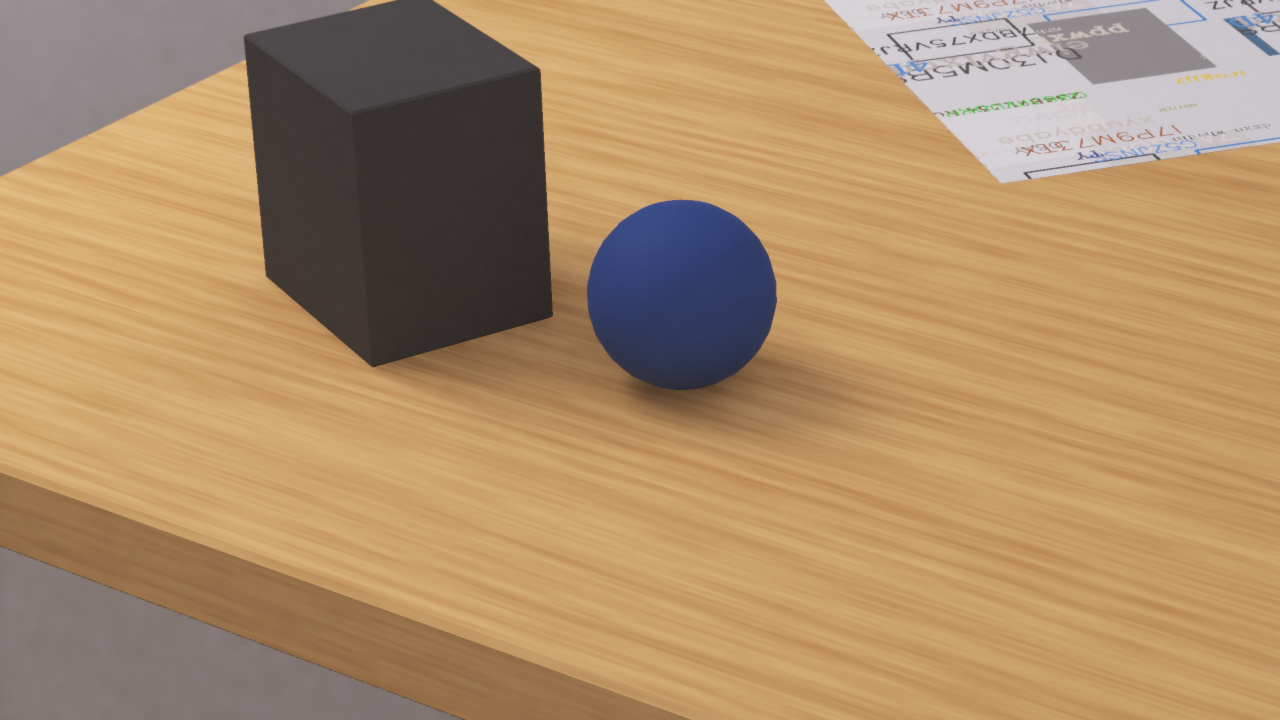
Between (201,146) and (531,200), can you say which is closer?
(531,200)

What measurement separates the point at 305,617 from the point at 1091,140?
0.38 meters

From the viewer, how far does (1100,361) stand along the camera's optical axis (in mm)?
1005

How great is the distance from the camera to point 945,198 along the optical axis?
1.12 metres

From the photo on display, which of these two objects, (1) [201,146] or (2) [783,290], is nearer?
(2) [783,290]

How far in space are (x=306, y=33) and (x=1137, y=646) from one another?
34.3cm

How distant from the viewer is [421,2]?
105.9cm

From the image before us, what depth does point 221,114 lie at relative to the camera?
1.20 metres

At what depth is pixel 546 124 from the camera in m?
1.19

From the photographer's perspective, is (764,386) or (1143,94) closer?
(764,386)

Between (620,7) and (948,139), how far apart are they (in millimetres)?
182

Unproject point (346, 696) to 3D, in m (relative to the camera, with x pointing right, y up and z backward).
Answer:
(-0.163, -0.187, -1.839)

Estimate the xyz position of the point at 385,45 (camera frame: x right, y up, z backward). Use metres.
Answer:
(-0.079, 0.097, -1.026)

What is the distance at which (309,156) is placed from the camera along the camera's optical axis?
3.335 feet

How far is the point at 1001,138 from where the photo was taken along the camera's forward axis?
1160mm

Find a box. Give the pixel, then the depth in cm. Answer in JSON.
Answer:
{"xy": [400, 177], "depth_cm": 99.5}

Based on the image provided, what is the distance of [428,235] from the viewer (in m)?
1.01

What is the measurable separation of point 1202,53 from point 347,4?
0.59 metres
